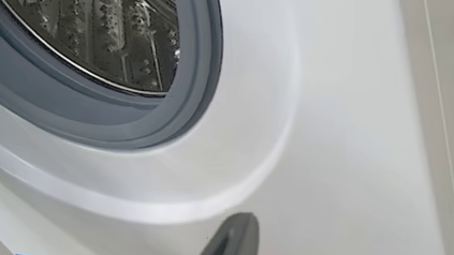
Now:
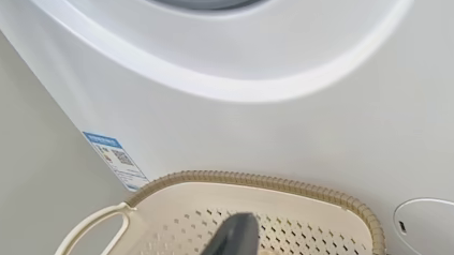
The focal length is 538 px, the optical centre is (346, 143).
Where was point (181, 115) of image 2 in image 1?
[110, 234]
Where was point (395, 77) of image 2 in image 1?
[287, 196]
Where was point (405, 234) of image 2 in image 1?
out of view
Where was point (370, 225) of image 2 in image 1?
out of view
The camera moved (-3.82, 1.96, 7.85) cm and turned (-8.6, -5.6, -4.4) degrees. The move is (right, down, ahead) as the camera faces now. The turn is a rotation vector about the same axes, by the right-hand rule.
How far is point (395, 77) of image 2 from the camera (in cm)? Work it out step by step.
Match in image 1: (287, 196)
Lens distortion: small
With the camera's turn undone = (287, 196) rotated by (8.6, 5.6, 4.4) degrees = (339, 112)
Parallax in x = 339 - 395 = -56 px
Pixels from centre = 339 - 346 = -7 px
Depth = (focal length * move right - pixels from centre * move ahead) / parallax = (538 * (-3.82) - (-7) * 7.85) / (-56) = (-2055.16 - (-54.95)) / (-56) = -2000.21 / (-56) = 35.7 cm
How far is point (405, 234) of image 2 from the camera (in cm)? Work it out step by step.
Match in image 1: out of view, so can't triangulate
Depth ≈ 49.0 cm
